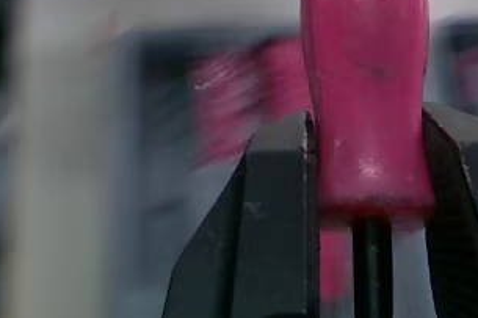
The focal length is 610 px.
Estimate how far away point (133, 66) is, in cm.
24.4
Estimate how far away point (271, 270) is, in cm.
6.2
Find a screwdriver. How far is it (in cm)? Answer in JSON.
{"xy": [364, 0], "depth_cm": 9.5}
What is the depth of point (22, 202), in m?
0.228
